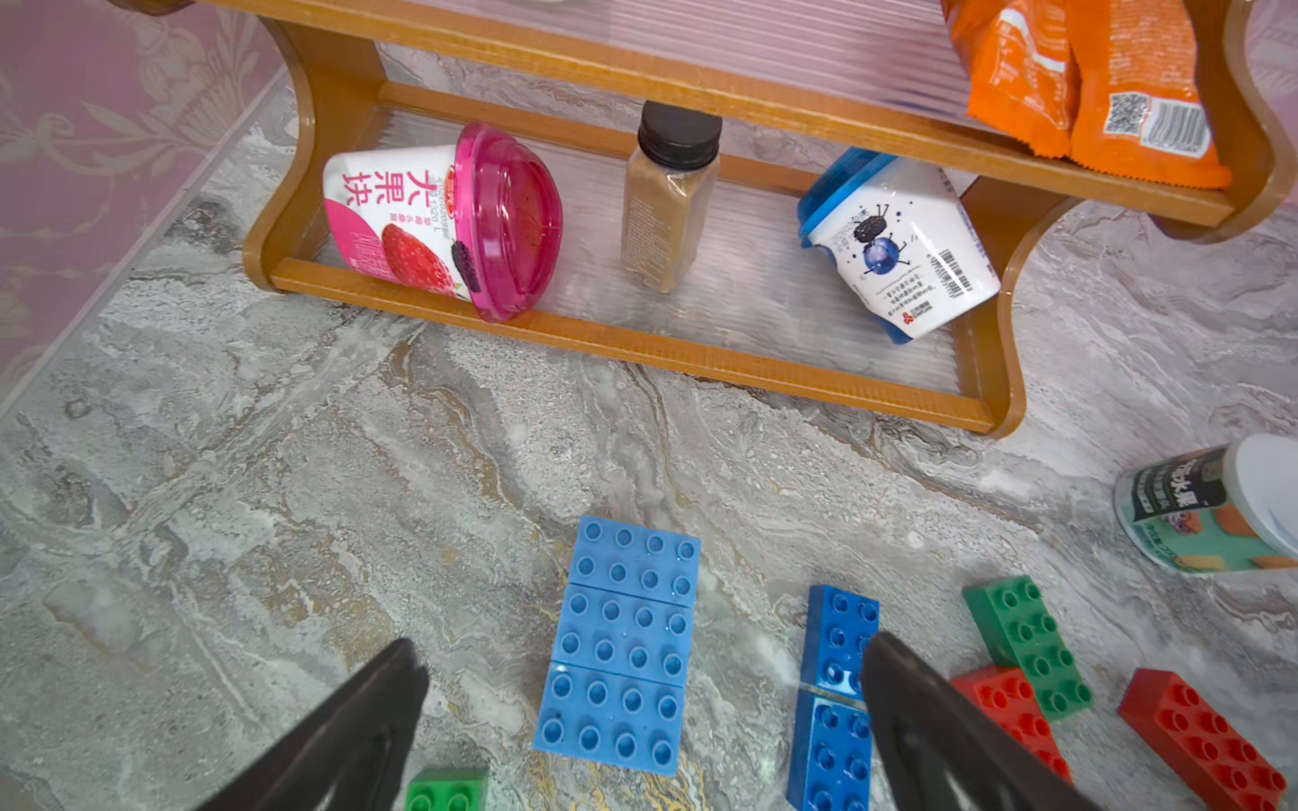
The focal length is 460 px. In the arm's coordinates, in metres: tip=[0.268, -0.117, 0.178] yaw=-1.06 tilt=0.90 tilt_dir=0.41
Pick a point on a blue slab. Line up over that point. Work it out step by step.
Blue slab: at (625, 645)
Going straight down, the gripper lands at: (608, 635)
Offset right in the image ~ 0.008 m
Offset up in the image ~ -0.004 m
Image right, in the arm's axes = (cos(yaw), sin(yaw)) = (cos(-1.06), sin(-1.06)) = (0.489, -0.872)
Image up, in the arm's axes = (-sin(yaw), cos(yaw)) = (0.872, 0.489)
Move = offset right * image right + offset up * image up = 0.008 * (0.489, -0.872) + (-0.004) * (0.872, 0.489) = (0.000, -0.009) m
New position = tip + move = (0.268, -0.117) + (0.000, -0.009) = (0.268, -0.126) m
Distance to move = sqrt(0.000**2 + (-0.009)**2) = 0.009 m
Lined up to begin with (within 0.02 m)? 0.009 < 0.02, so yes
